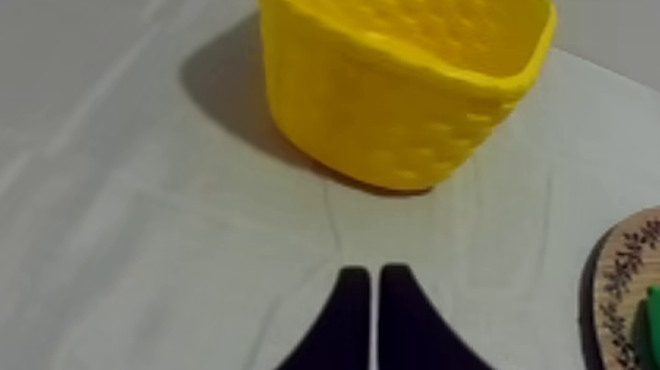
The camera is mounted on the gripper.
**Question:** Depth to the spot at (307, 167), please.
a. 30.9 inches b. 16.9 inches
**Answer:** b

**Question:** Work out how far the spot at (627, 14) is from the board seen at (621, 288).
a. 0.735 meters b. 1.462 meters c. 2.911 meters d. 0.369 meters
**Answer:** d

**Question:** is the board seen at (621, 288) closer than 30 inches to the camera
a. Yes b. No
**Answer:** a

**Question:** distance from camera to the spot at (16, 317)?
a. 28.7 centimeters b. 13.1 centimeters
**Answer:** a

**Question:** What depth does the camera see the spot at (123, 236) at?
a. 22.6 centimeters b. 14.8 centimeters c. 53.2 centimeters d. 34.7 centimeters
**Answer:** d

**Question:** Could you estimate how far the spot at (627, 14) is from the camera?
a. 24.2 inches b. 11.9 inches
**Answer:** a

